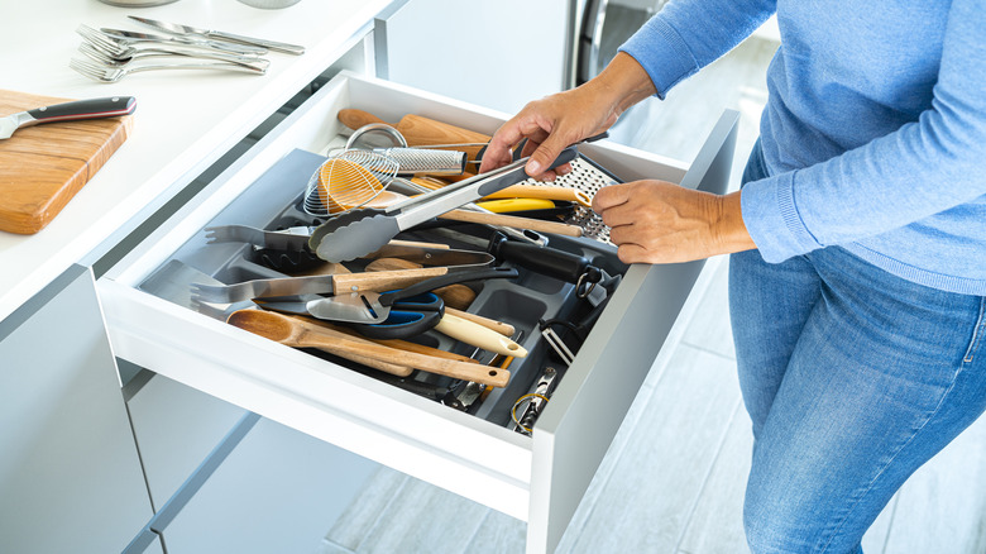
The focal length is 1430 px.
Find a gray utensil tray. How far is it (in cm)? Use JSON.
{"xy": [488, 301], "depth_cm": 142.5}
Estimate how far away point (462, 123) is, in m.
1.61
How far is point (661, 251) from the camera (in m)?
1.32
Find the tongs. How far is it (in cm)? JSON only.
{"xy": [410, 213], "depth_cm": 134.9}
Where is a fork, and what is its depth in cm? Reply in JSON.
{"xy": [124, 71], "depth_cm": 147.3}
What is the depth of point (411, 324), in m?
1.34
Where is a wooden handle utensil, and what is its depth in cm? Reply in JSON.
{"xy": [359, 348], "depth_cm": 130.8}
